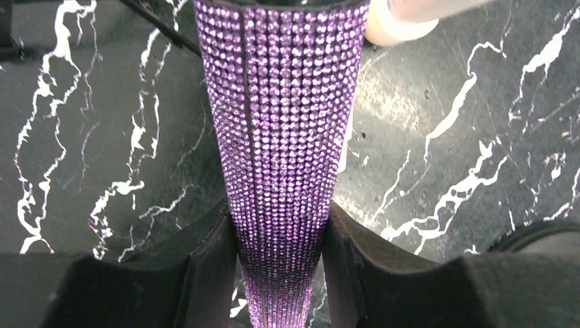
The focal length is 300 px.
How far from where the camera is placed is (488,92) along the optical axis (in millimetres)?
196

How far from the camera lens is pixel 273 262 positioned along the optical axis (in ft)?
0.358

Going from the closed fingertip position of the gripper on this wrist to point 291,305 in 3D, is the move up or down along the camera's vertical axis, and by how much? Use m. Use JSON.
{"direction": "down", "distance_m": 0.046}

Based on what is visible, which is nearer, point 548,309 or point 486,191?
point 548,309

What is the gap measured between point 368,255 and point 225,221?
54 millimetres

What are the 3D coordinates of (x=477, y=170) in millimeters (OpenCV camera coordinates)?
(138, 3, 211)

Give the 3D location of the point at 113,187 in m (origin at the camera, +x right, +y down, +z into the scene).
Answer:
(-0.123, 0.015, 0.211)

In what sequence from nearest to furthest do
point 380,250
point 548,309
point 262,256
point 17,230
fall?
point 548,309 < point 380,250 < point 262,256 < point 17,230

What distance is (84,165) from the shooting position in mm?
206

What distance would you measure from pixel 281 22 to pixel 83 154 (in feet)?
0.677

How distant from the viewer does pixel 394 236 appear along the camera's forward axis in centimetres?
22.4

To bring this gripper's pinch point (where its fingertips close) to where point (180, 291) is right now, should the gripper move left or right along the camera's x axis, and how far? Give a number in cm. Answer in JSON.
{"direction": "left", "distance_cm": 2.0}

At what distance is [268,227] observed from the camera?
3.77 inches

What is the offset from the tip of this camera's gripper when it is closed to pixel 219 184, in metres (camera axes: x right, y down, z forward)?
(-0.044, -0.005, 0.062)

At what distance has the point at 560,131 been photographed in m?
0.204

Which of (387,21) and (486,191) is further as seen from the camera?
(486,191)

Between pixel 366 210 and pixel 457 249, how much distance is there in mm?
80

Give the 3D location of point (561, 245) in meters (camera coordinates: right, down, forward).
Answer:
(0.212, 0.060, 0.223)

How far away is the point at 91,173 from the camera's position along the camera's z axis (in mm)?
208

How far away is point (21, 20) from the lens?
0.182 meters

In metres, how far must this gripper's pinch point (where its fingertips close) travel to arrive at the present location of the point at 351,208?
0.086

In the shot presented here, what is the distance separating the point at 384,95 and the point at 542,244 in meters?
0.171

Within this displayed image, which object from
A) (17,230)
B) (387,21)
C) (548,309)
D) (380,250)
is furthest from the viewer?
(17,230)

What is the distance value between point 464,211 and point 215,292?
0.657 feet

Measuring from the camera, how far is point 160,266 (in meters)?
0.062

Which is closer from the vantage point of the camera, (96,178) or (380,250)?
(380,250)

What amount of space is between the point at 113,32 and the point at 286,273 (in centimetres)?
18.0
